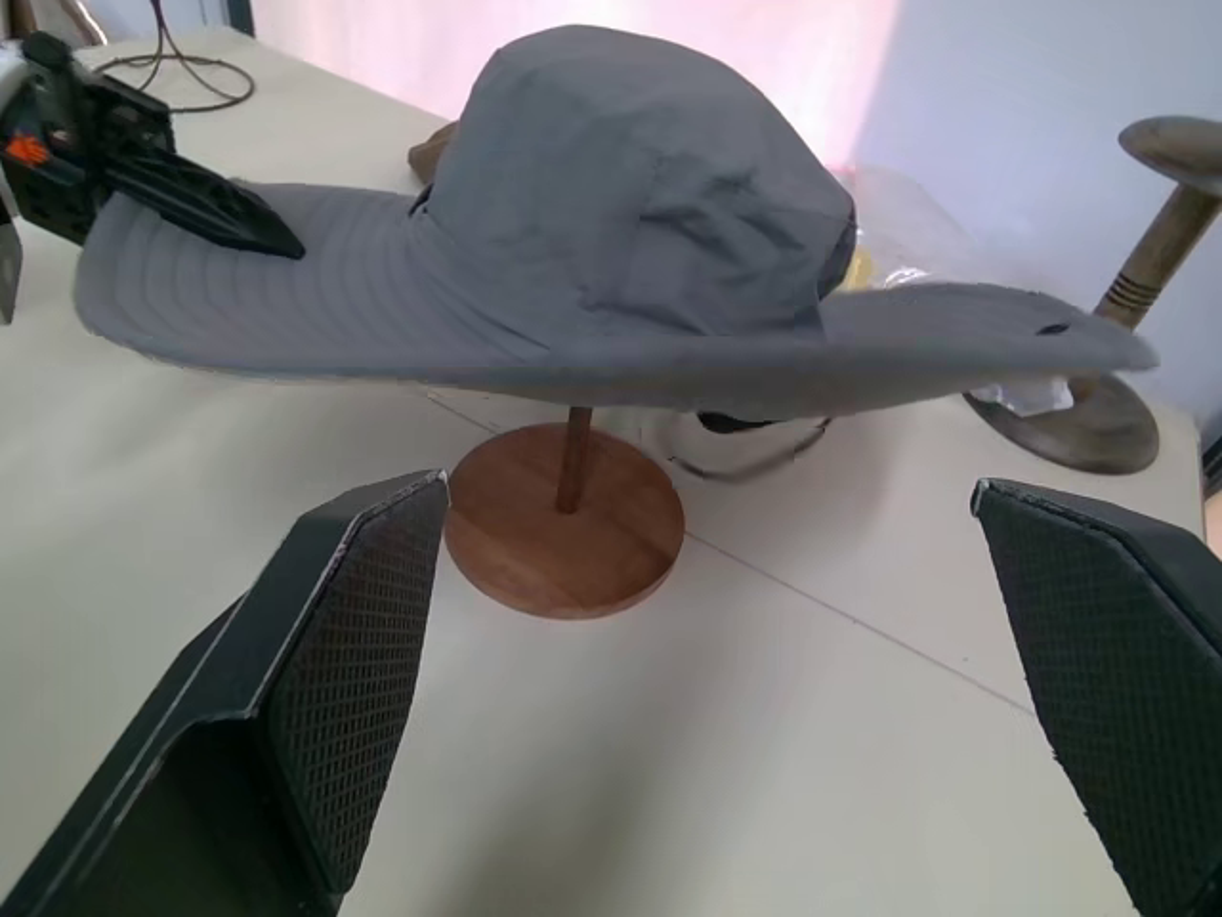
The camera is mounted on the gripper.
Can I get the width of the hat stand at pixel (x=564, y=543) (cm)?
About 13.1 centimetres.

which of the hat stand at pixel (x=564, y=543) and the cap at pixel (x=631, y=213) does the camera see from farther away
The hat stand.

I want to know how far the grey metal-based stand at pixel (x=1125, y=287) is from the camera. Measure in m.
About 0.484 metres.

